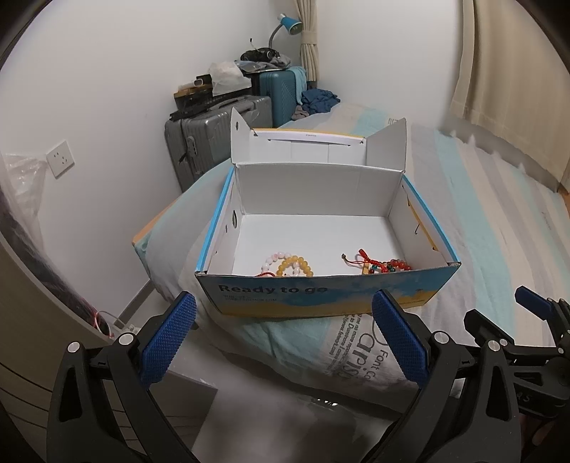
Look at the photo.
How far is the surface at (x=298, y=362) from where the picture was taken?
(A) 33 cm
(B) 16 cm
A
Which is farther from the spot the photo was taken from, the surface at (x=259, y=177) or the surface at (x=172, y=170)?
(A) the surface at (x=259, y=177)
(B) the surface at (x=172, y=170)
B
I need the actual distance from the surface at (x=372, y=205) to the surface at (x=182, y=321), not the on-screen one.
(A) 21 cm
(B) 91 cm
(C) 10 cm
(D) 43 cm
D
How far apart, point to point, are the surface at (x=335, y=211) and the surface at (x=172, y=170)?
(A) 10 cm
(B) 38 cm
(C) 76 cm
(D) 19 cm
C
